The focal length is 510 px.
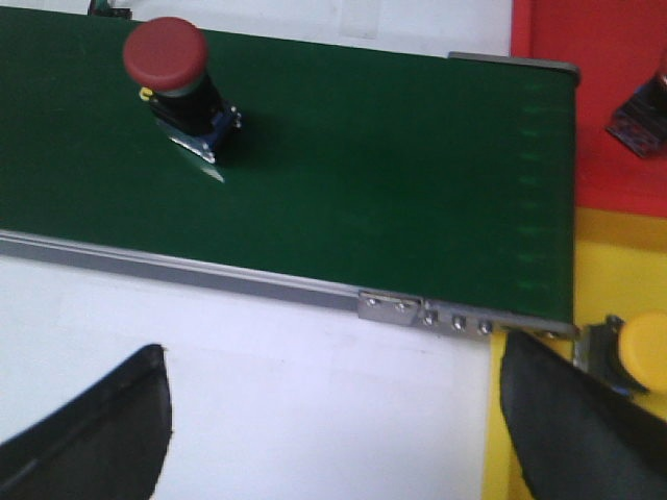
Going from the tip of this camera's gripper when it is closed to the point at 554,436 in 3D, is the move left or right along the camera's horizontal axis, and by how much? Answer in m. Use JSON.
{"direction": "right", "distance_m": 0.036}

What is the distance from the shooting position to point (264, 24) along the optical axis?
41.2 centimetres

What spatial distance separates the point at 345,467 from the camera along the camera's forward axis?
1.010 ft

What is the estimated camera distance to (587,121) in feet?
1.224

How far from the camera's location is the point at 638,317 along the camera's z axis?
25.4cm

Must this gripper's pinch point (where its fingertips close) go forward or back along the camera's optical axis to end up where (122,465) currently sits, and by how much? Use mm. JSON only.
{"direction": "back", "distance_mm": 26}

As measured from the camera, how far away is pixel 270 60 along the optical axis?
12.58 inches

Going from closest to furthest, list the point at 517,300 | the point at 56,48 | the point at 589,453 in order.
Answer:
the point at 589,453
the point at 517,300
the point at 56,48

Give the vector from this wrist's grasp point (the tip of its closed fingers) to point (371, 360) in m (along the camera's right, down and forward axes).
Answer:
(0.024, 0.046, 0.211)

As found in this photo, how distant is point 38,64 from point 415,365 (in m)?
0.304

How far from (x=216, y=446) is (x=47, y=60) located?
263mm

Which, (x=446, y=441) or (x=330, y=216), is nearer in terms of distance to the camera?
(x=330, y=216)

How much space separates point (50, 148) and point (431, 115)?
0.226 metres

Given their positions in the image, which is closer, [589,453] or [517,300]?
[589,453]

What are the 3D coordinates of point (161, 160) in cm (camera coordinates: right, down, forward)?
(-9.8, -4.5, 30.0)

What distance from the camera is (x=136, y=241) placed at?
0.285 m

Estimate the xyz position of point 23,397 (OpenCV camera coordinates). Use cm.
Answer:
(-19.5, 10.1, 32.9)

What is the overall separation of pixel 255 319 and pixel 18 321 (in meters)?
0.159

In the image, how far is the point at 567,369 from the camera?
94mm

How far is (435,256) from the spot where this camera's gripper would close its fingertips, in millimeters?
170

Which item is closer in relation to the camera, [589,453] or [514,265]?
[589,453]

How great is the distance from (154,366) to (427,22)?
14.90 inches

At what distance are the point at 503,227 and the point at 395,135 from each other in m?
0.081

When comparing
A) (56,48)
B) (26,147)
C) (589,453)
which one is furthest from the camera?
(56,48)

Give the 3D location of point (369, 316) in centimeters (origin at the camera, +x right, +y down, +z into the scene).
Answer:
(2.5, 4.9, 32.1)

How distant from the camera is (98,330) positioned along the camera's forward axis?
0.341 m

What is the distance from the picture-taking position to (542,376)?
9.4 centimetres
